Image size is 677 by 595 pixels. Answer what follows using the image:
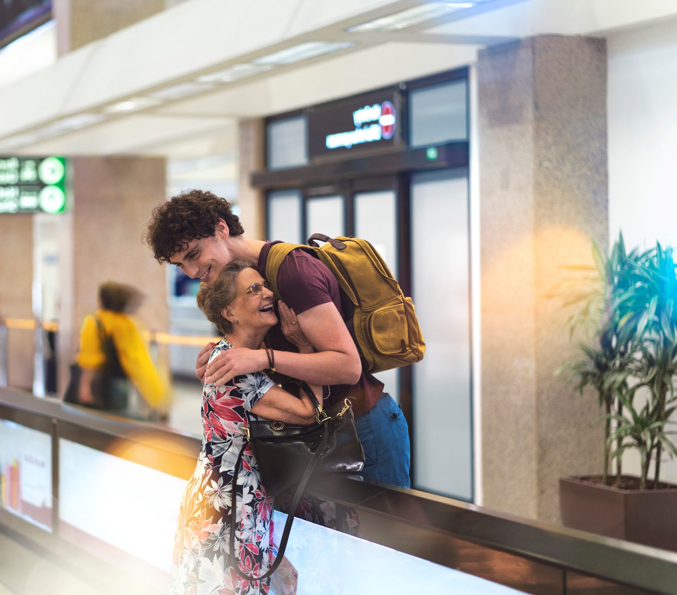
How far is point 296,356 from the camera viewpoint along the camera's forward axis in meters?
2.26

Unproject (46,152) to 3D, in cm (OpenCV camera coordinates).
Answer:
(-406, -203, 1146)

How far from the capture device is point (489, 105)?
5.53 meters

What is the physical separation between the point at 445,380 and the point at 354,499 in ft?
14.7

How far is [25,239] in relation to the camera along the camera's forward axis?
1595 cm

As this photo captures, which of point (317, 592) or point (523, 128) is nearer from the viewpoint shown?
point (317, 592)

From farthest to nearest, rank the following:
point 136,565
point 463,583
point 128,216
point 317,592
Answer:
point 128,216 > point 136,565 > point 317,592 > point 463,583

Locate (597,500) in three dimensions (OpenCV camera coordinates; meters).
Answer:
(1.50, 1.17, 4.75)

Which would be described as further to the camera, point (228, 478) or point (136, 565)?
point (136, 565)

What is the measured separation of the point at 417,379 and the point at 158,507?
12.3ft

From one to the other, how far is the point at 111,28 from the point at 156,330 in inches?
163

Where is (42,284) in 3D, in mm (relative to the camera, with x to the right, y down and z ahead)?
(-6657, -282, 18516)

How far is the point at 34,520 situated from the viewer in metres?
4.72

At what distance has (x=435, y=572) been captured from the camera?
2172 millimetres

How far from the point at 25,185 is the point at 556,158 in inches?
322

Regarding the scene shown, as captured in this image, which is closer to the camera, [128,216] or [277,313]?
[277,313]

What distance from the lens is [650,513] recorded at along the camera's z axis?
15.2ft

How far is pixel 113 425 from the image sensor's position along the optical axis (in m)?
4.01

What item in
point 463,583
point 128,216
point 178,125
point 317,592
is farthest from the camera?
point 128,216

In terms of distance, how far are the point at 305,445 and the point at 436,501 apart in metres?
0.39

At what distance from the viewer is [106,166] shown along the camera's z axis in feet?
38.6

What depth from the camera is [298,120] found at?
27.0ft

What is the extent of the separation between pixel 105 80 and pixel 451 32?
3.57 m
